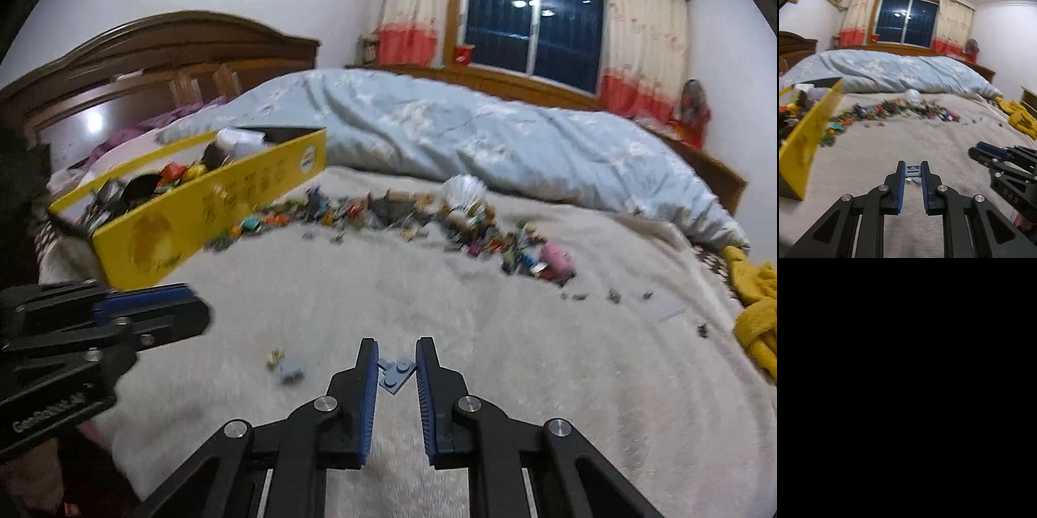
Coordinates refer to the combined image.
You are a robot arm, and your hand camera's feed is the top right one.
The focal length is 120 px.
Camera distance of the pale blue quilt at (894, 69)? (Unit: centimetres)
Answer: Roughly 62.5 centimetres.
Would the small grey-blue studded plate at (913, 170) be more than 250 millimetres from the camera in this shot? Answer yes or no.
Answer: no
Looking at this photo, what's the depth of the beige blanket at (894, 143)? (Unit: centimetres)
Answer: About 27.2 centimetres.
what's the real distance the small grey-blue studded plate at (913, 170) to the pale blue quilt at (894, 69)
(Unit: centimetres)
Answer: Around 63.9 centimetres, point to point.
